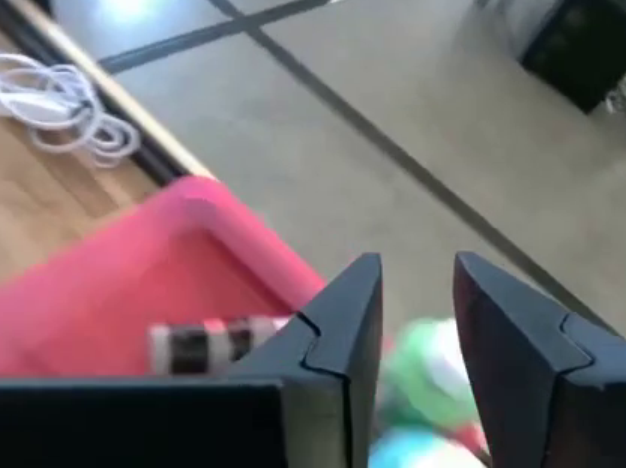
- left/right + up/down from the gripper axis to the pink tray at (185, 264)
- left: 156 mm; down: 121 mm
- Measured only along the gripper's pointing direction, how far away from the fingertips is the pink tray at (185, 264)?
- 223 mm
